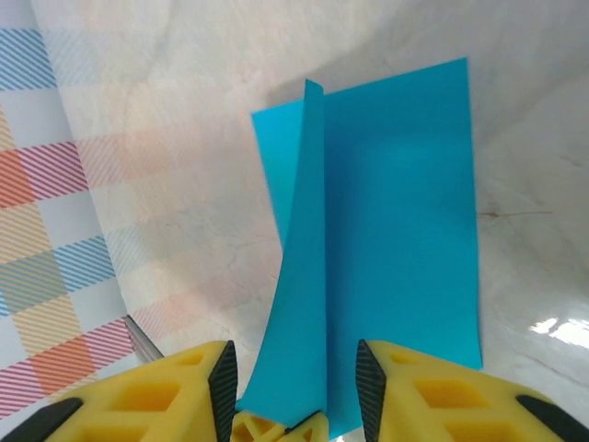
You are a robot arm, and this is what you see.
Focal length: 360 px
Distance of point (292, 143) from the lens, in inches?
6.4
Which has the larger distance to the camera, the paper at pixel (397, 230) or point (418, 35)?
paper at pixel (397, 230)
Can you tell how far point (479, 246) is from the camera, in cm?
11.0
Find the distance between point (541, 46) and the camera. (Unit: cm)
8.4
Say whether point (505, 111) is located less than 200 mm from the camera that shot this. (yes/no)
yes
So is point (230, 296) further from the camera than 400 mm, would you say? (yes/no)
no
